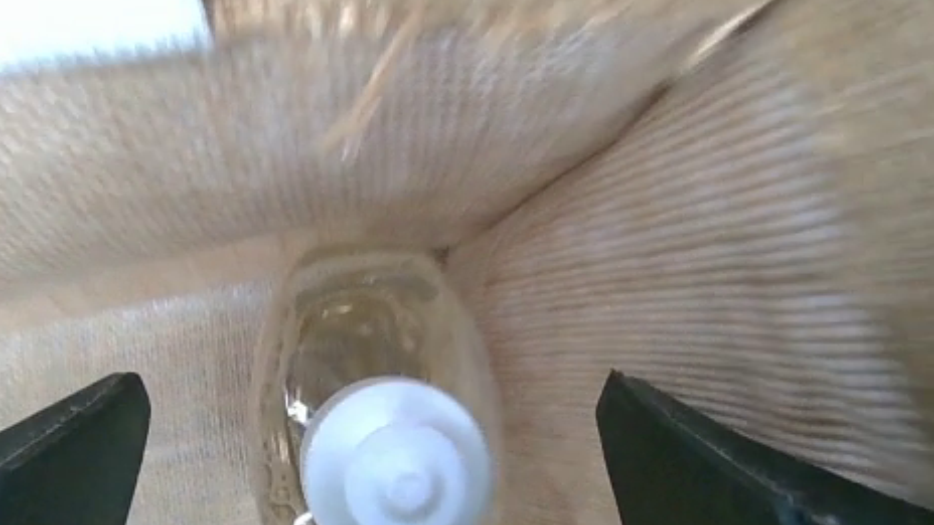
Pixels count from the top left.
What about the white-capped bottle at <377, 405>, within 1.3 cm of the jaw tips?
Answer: No.
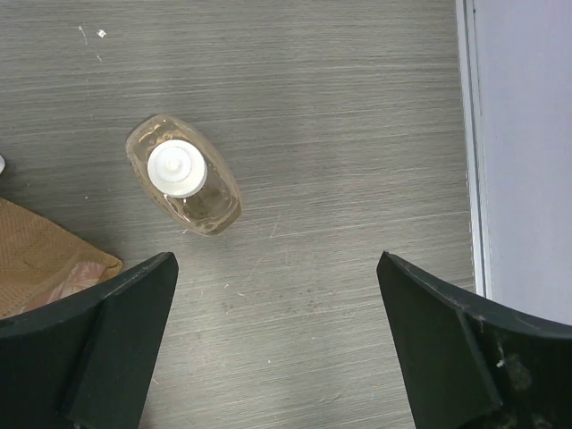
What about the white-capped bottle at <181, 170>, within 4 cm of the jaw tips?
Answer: No.
